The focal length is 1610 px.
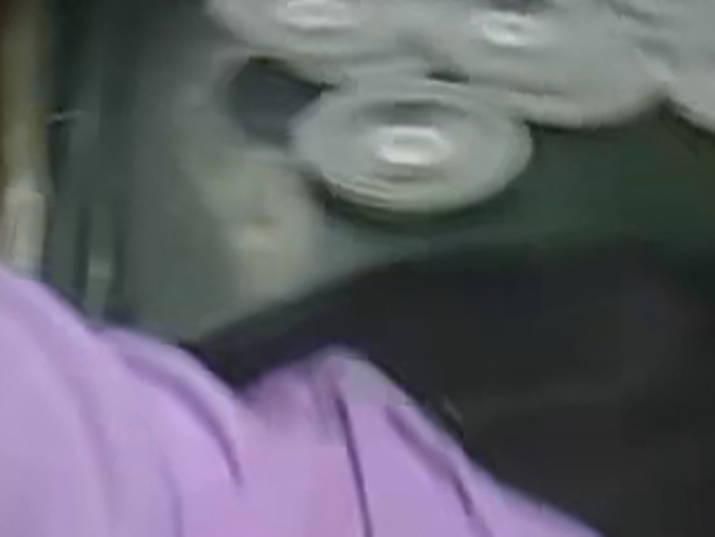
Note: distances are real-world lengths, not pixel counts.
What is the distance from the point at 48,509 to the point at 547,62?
52.8 cm

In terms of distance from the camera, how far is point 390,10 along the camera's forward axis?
721mm

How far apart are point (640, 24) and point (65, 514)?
57.4cm

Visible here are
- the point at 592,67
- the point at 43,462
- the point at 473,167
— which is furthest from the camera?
the point at 592,67

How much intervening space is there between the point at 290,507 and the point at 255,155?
0.477 metres

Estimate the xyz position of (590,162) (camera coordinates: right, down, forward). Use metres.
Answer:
(0.096, -0.044, 0.676)

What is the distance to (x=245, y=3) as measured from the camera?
2.380 feet

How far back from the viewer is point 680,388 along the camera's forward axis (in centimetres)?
47.4

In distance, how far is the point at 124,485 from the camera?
210 mm

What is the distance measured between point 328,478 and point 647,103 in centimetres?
48.9

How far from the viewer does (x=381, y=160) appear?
663mm

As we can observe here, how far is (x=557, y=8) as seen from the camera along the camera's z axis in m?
0.731

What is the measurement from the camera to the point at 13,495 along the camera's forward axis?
0.652 ft

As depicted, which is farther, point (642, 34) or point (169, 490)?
point (642, 34)

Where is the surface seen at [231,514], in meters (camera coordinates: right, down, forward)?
(-0.017, 0.034, 0.218)

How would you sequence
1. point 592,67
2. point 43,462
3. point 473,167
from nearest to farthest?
point 43,462, point 473,167, point 592,67

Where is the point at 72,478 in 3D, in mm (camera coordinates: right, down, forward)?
(-37, 27, 205)

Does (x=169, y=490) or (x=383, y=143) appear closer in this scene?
(x=169, y=490)

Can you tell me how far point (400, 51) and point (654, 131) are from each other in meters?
0.113

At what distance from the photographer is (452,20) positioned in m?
0.715

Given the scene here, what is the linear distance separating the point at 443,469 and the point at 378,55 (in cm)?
47.6

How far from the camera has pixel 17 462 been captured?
20.1cm

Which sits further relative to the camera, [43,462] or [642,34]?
[642,34]
